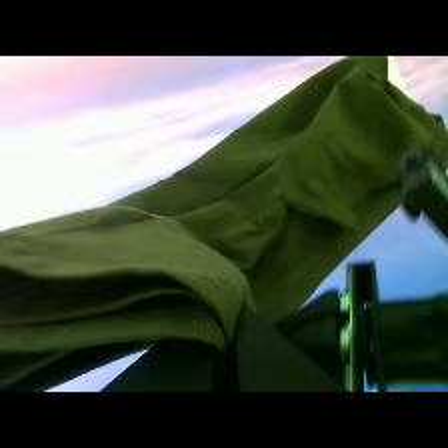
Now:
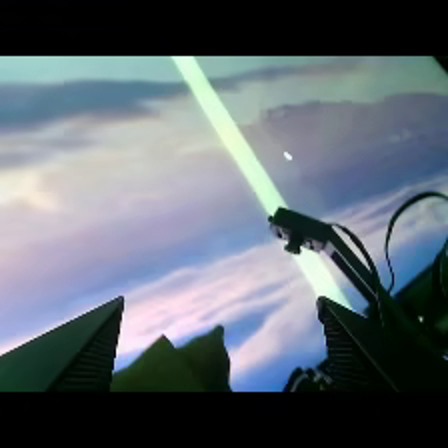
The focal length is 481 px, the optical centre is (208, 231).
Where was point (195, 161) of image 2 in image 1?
out of view
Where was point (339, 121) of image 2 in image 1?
out of view
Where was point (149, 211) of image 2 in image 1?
out of view
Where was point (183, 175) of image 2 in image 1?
out of view
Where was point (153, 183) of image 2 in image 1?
out of view
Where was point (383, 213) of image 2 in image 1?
out of view
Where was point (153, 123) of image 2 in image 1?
out of view
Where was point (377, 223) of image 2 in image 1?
out of view
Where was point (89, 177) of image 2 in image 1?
out of view
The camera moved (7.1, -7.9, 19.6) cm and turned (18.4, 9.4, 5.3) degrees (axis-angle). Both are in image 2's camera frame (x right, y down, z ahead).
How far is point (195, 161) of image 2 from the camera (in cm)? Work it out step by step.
Same point in image 1: out of view, so can't triangulate
Depth ≈ 50.9 cm
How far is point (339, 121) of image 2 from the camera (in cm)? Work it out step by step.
Same point in image 1: out of view, so can't triangulate
Depth ≈ 62.3 cm
